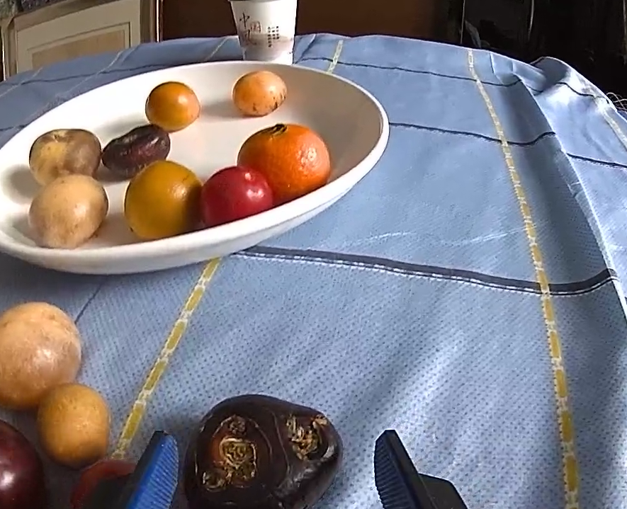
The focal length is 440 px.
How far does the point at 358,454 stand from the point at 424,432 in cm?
2.6

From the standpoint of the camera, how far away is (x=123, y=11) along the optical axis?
1.114 metres

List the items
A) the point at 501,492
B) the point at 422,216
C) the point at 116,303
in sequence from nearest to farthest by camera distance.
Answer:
the point at 501,492
the point at 116,303
the point at 422,216

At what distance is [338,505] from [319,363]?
5.6cm

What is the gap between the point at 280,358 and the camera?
0.162 meters

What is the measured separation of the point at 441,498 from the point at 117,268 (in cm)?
14.8

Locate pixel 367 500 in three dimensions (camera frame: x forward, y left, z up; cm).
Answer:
(12.0, -1.8, -7.6)

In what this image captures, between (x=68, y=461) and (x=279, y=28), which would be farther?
(x=279, y=28)

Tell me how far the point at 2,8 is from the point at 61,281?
1.715 meters

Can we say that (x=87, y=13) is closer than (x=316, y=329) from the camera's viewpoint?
No

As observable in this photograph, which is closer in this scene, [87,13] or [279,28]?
[279,28]

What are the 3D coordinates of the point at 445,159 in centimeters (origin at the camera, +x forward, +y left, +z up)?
(28.5, -8.9, 6.7)

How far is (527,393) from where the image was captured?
14.9 cm

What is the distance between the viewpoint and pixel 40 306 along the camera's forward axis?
14.5 centimetres

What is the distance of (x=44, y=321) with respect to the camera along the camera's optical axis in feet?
0.462

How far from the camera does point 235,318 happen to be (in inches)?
6.96

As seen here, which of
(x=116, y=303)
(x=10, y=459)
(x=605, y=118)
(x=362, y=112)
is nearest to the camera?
(x=10, y=459)

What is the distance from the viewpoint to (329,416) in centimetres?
14.5

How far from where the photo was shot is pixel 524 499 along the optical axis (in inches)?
4.60

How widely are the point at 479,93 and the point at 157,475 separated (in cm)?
43.5

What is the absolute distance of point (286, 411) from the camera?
122 mm

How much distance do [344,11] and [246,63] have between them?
94.7cm

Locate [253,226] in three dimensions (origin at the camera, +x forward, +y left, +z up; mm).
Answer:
(166, 23, 11)
